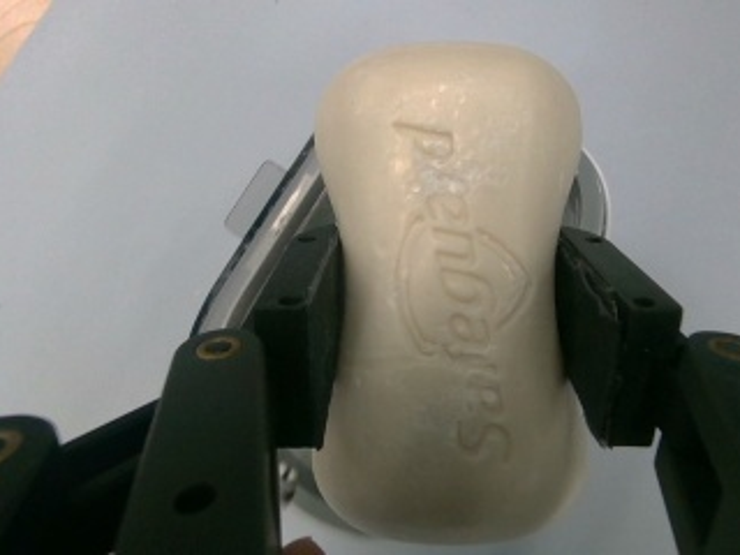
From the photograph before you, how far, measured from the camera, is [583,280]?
8.4 cm

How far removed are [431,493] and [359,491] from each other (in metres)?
0.013

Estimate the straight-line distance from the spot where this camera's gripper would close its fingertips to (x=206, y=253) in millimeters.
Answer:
118

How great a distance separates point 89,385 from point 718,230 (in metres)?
0.241

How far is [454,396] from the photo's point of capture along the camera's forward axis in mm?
86

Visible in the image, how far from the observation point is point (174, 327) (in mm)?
195

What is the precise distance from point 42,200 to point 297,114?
0.105 metres

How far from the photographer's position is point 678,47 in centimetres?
18.6

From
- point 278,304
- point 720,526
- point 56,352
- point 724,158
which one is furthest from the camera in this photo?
point 56,352

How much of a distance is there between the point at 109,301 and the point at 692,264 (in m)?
0.219

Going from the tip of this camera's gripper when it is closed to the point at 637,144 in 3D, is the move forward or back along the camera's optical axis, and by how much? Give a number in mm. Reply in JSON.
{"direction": "forward", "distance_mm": 76}

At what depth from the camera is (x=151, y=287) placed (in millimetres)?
198

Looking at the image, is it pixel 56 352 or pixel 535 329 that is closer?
pixel 535 329

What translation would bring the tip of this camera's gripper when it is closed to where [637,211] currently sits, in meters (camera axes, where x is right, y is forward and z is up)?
(0.086, 0.073, 0.020)

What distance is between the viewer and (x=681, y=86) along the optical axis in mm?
184

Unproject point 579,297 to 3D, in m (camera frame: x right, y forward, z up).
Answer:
(0.037, 0.085, -0.003)

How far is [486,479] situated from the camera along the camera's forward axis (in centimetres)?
8.5

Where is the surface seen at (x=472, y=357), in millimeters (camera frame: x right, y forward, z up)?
(18, 86, -14)

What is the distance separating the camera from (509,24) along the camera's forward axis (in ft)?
0.639

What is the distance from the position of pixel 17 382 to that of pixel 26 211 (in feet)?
0.216

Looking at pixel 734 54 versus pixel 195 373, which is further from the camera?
pixel 734 54

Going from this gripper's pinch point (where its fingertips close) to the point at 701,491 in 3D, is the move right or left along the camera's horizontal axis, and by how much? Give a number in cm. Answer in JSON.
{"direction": "right", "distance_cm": 3.1}

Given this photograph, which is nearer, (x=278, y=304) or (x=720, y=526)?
(x=720, y=526)

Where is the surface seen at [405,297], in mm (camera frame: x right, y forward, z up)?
(6, 88, -3)

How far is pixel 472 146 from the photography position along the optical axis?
8.7 centimetres

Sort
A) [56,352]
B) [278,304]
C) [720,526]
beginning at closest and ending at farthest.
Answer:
[720,526] < [278,304] < [56,352]
